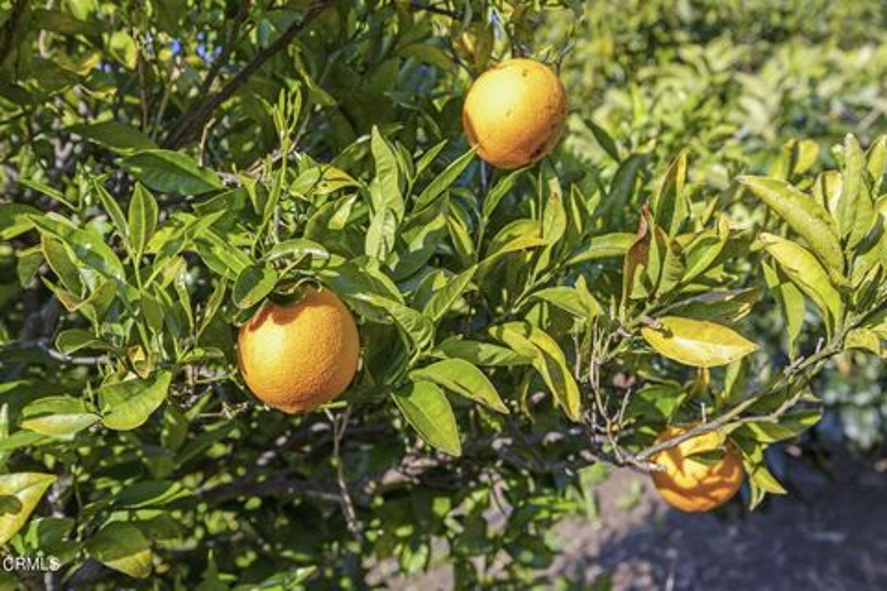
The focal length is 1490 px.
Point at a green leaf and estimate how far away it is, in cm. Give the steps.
Location: (697, 342)
Edge pixels: (642, 333), (756, 349)
Apparent size = √((756 − 642)² + (349 − 333)²) = 115 px
True size ≈ 7.0 cm
Depth = focal length × true size / apparent size = 1490 × 7.0 / 115 = 90.7 cm
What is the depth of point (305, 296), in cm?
85.6
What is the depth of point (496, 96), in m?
0.955
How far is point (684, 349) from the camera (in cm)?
89.7
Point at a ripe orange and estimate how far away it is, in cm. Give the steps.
Location: (300, 351)
Edge pixels: (248, 385), (353, 318)
Apparent size = √((353 − 248)² + (385 − 318)²) = 125 px
True size ≈ 7.1 cm
Depth = focal length × true size / apparent size = 1490 × 7.1 / 125 = 84.6 cm
